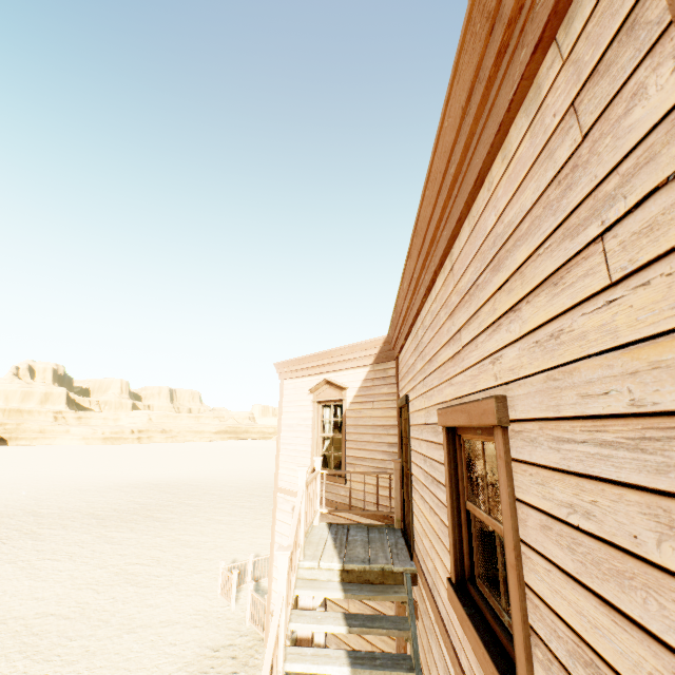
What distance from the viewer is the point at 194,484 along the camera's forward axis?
30.5 m

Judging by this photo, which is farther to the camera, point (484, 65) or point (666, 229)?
point (484, 65)

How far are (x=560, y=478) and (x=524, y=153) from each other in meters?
1.25

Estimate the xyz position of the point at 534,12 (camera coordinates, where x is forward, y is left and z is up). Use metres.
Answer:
(1.19, -0.69, 1.14)

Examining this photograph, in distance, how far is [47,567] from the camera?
41.4 ft

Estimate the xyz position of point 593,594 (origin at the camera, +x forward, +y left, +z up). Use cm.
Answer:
(98, -74, -74)

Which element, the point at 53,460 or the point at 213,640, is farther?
the point at 53,460

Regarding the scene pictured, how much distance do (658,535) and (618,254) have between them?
2.19ft

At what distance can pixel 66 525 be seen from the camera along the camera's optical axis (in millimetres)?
17781

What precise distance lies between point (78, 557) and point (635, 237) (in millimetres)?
19322

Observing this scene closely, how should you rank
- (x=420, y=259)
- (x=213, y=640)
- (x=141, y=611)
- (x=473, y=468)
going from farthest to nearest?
1. (x=141, y=611)
2. (x=213, y=640)
3. (x=420, y=259)
4. (x=473, y=468)

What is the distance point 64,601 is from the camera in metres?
10.3

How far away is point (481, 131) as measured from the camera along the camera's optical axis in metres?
1.69

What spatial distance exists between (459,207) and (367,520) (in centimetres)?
630

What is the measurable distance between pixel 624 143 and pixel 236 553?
17.4 metres

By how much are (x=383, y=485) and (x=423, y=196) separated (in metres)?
5.50

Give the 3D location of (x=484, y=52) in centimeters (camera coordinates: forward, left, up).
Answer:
(150, -66, 127)

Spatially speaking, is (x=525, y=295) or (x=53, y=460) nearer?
(x=525, y=295)

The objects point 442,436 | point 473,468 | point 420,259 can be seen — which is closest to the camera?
point 473,468

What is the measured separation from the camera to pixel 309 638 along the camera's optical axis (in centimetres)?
421

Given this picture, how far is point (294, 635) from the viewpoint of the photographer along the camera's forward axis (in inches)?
164

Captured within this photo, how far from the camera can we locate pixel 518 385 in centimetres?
145

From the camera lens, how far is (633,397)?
828 millimetres
